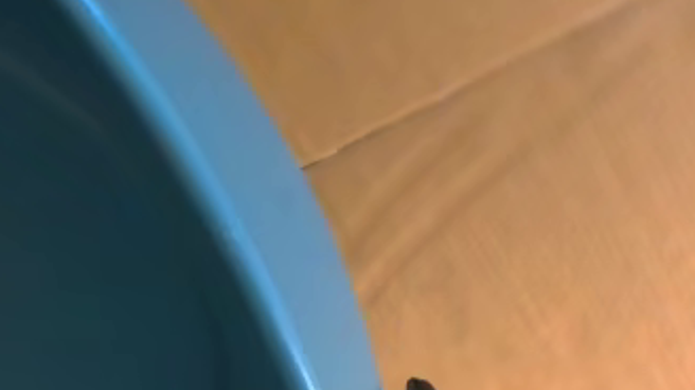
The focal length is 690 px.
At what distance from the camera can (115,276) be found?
0.117 m

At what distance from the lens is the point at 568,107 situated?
39.7cm

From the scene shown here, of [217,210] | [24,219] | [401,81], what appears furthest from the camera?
[401,81]

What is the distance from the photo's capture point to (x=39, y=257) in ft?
0.401

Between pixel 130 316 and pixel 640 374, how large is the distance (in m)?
0.428

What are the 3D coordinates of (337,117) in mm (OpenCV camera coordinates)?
(-6, -48, 430)

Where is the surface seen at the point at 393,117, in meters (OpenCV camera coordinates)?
(0.028, -0.048, 0.422)

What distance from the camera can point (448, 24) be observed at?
39.2 cm

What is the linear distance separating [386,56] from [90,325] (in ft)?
1.020

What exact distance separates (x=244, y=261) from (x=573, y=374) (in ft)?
1.478

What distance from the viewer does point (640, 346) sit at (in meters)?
0.452

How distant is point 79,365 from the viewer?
4.99 inches

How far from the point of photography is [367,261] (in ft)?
1.542

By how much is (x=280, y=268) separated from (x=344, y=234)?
1.280 feet

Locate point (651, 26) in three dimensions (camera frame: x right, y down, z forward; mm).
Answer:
(166, -92, 369)

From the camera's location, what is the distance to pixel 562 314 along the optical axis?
1.491 feet

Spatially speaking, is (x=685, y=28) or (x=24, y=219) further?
(x=685, y=28)

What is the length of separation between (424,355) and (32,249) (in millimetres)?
401

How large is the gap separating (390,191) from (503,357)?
14.5 cm

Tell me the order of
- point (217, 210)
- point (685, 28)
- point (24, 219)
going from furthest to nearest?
1. point (685, 28)
2. point (24, 219)
3. point (217, 210)

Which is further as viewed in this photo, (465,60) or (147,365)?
(465,60)

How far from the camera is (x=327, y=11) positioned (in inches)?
15.90
